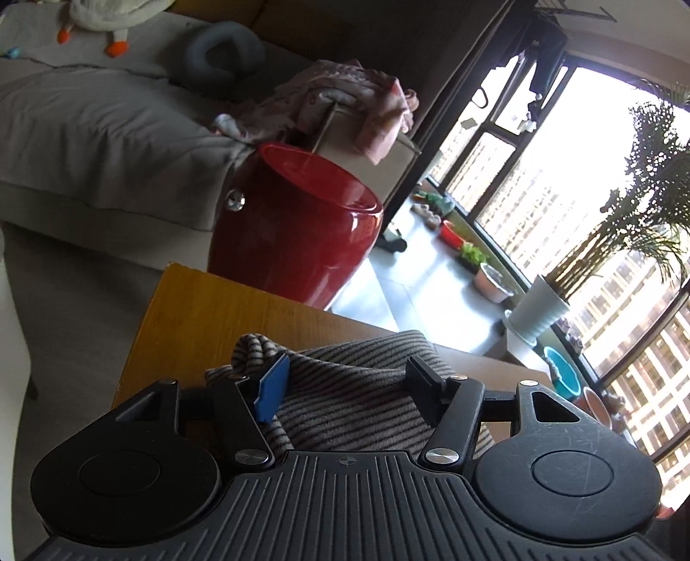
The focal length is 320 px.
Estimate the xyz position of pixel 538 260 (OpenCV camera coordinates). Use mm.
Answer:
(1533, -197, 2243)

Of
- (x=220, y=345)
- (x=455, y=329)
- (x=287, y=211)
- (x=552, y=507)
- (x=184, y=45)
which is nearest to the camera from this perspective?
(x=552, y=507)

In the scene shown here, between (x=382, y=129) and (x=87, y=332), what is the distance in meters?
0.83

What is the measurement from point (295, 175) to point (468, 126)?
1548 millimetres

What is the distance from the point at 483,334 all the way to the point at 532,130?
6.685 feet

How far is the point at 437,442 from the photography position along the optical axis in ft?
0.22

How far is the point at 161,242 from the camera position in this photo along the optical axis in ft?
2.38

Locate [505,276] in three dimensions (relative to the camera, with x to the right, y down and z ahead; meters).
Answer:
(1.274, -0.073, 2.358)

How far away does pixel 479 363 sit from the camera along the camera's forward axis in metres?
0.35

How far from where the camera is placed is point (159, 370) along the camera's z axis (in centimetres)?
16.0

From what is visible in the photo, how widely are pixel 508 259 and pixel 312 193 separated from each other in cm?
245.9

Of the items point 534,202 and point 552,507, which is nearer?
point 552,507

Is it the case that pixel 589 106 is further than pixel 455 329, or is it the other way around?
pixel 589 106

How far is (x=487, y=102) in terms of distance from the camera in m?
1.49

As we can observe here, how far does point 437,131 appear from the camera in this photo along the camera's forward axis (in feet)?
3.99

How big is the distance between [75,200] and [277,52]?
88.4cm

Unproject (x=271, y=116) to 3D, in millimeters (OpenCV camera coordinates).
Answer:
(-181, -415, 702)

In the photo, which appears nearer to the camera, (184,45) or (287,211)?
(287,211)

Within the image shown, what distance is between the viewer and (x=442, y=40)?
0.77m

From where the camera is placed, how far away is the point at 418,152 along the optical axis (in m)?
0.72

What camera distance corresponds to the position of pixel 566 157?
2063mm

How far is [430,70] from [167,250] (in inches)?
36.46

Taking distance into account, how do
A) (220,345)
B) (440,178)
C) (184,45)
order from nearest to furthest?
(220,345) → (184,45) → (440,178)
